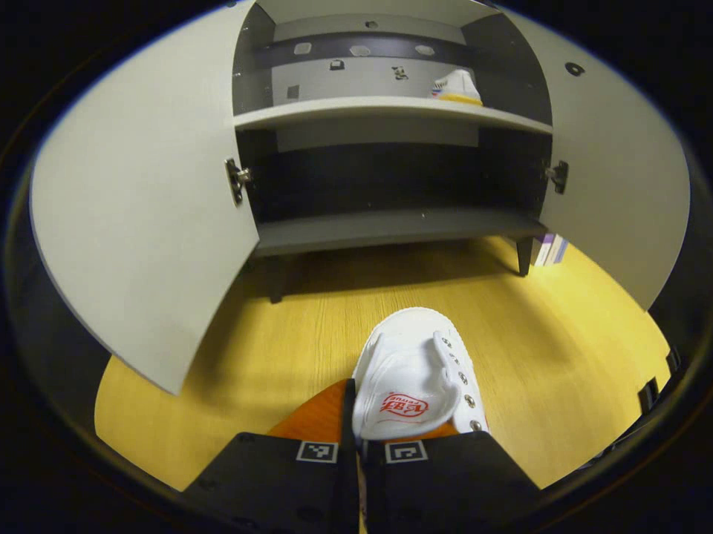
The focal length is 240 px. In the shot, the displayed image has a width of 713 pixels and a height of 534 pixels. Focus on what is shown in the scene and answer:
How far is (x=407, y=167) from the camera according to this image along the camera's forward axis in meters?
0.503

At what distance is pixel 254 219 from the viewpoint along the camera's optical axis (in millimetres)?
327

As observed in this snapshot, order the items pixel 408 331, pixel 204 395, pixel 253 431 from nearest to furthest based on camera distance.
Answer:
pixel 408 331 → pixel 253 431 → pixel 204 395

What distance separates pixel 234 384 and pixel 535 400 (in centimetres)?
39.6

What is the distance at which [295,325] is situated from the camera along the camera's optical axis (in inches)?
13.72

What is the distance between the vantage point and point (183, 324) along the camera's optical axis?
0.147m

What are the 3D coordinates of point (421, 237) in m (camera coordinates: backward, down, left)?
(-0.300, -0.044, -0.085)

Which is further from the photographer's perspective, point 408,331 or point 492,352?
point 492,352

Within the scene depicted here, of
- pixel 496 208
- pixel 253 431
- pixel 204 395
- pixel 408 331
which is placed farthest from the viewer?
pixel 496 208

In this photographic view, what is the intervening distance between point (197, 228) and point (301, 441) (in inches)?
7.86

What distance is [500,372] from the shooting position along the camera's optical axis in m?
0.237

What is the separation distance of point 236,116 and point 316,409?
1.079ft

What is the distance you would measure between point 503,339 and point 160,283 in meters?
0.397

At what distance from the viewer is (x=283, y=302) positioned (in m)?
0.396

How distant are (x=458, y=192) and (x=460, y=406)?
18.21 inches

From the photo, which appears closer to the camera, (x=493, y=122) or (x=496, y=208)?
(x=493, y=122)

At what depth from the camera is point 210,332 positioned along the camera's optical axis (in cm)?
33.8

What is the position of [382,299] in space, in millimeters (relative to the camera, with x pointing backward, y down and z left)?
(-382, 60, -42)

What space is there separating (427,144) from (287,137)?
32.2 cm

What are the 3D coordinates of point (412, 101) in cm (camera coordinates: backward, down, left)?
(-20.7, -22.0, -6.4)

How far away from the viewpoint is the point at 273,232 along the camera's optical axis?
328mm

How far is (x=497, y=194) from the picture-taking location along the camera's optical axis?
1.387ft

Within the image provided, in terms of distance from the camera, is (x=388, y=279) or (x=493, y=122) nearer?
(x=493, y=122)
